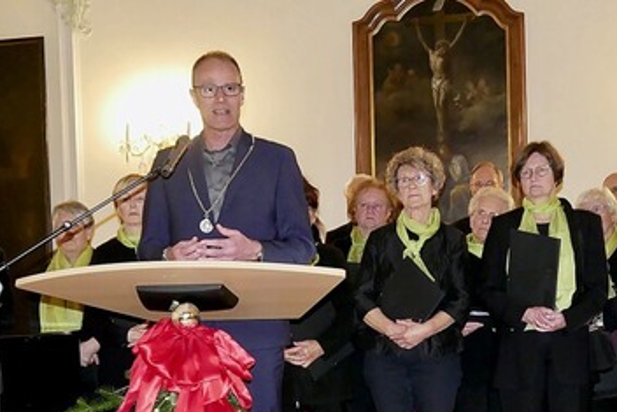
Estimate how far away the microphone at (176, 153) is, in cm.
325.0
